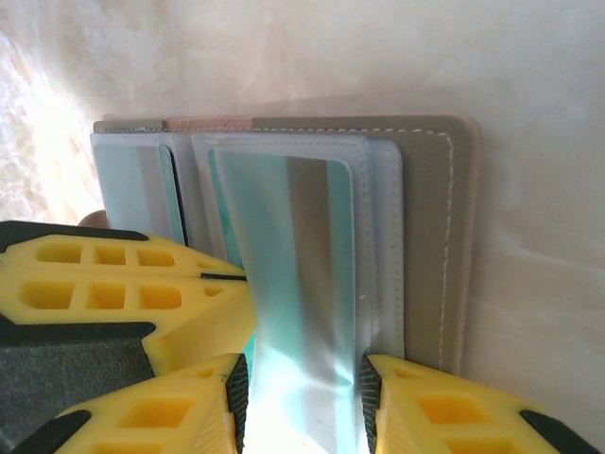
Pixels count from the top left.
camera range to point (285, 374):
111 mm
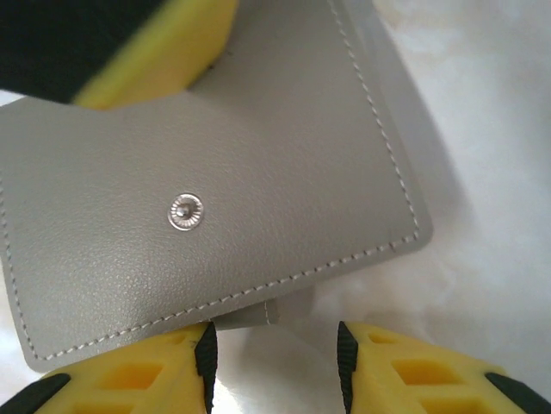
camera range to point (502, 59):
93 mm
